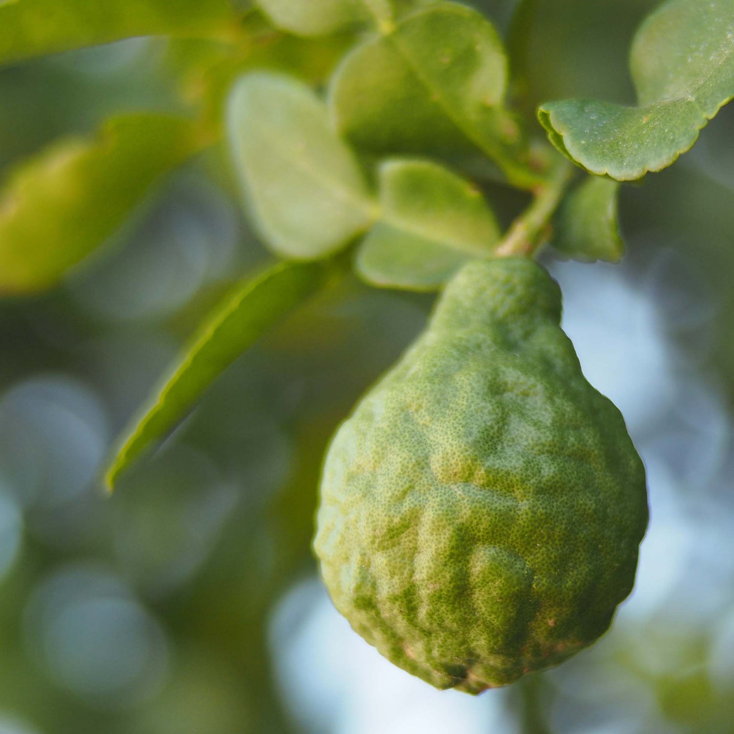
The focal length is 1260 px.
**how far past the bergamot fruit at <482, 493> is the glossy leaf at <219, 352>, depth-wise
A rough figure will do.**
3cm

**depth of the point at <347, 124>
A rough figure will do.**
22cm

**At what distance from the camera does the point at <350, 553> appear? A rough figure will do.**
19cm

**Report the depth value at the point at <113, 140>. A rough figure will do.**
27cm

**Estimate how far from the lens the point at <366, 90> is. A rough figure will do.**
21cm

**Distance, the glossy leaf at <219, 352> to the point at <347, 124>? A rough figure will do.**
5cm

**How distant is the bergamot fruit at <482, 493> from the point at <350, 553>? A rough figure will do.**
2cm

